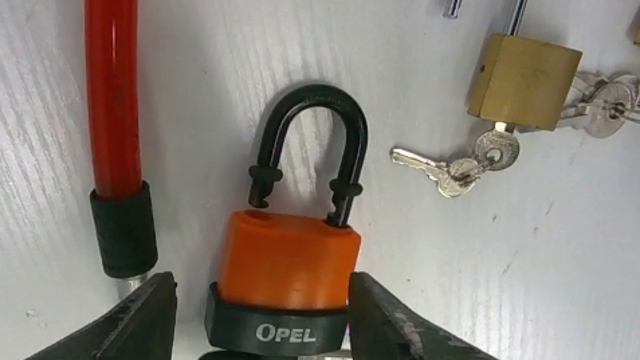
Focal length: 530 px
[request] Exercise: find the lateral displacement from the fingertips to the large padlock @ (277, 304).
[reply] Laterally, the large padlock @ (277, 304) lies away from the gripper tips by 0.5 cm right.
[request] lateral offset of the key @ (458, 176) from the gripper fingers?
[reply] Centering the tool tip on the key @ (458, 176) calls for a sideways translation of 6.8 cm right.
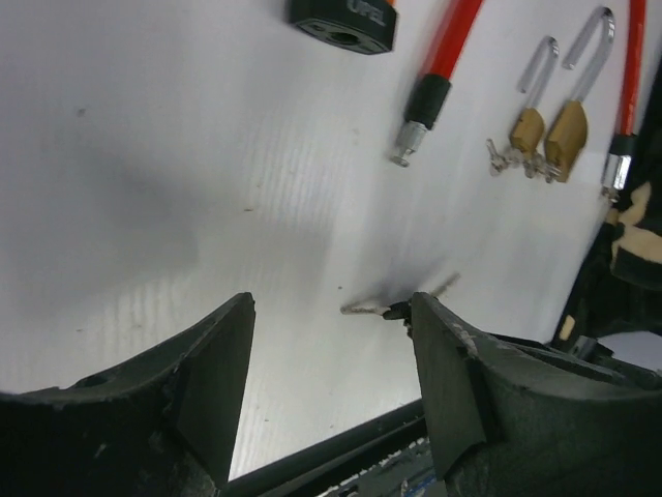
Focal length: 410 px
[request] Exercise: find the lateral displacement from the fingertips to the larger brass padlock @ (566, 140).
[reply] Laterally, the larger brass padlock @ (566, 140) lies away from the gripper tips by 19.6 cm right.
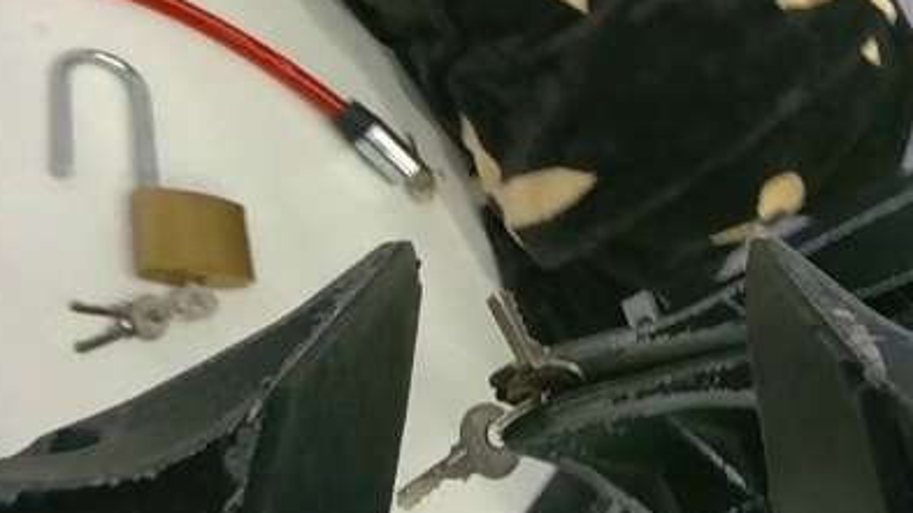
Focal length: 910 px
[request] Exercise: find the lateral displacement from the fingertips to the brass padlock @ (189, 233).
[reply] Laterally, the brass padlock @ (189, 233) lies away from the gripper tips by 19.1 cm left.
